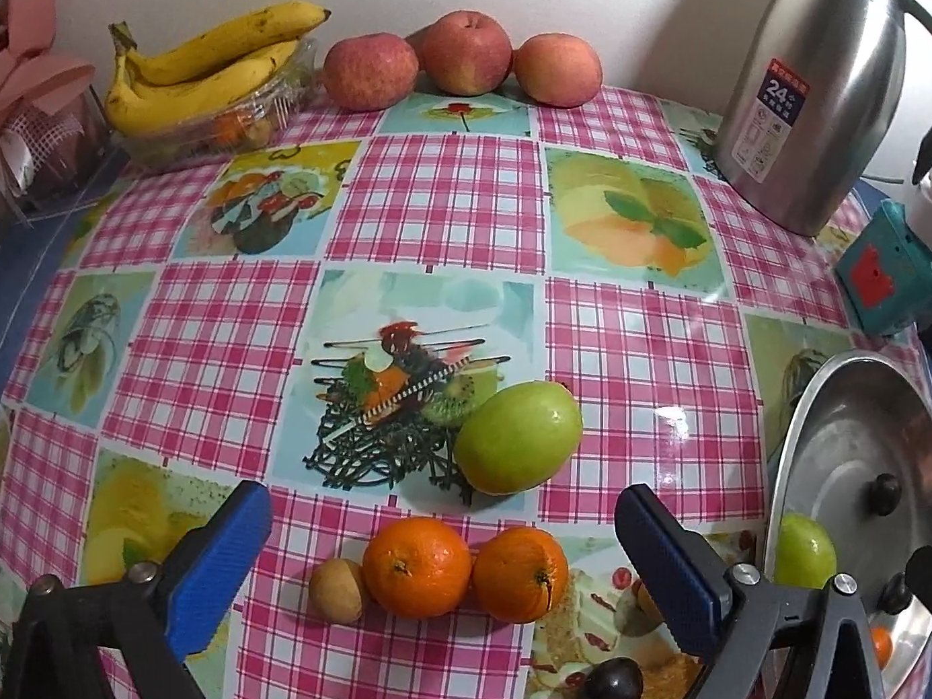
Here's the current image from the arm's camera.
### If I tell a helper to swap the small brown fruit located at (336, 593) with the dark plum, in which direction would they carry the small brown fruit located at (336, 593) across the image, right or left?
right

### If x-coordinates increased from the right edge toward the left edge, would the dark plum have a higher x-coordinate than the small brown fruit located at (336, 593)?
no

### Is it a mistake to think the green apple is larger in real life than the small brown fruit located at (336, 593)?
no

